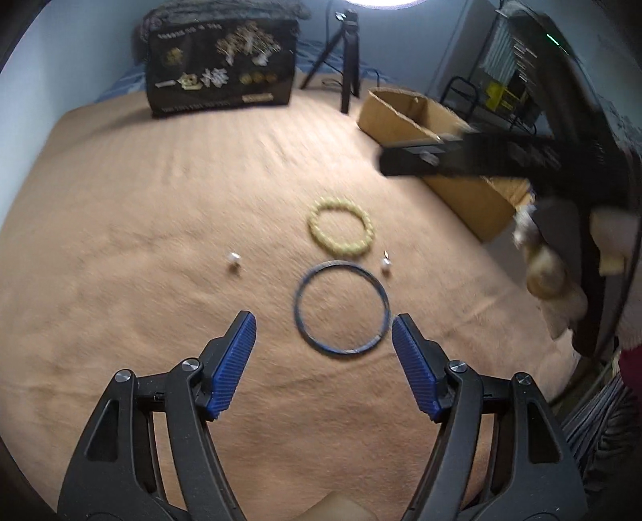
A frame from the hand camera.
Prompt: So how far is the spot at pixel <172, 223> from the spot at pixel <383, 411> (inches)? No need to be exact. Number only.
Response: 9

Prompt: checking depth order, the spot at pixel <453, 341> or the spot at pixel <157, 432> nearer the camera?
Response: spot at pixel <157, 432>

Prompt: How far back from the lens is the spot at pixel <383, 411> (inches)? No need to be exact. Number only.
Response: 5

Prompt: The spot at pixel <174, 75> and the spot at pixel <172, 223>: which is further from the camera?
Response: spot at pixel <174, 75>

